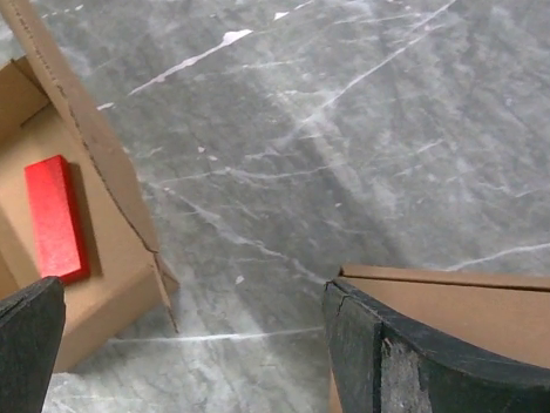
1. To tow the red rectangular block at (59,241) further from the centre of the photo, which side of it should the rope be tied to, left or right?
Left
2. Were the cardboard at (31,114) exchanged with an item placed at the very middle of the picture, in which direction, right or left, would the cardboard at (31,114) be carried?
Right
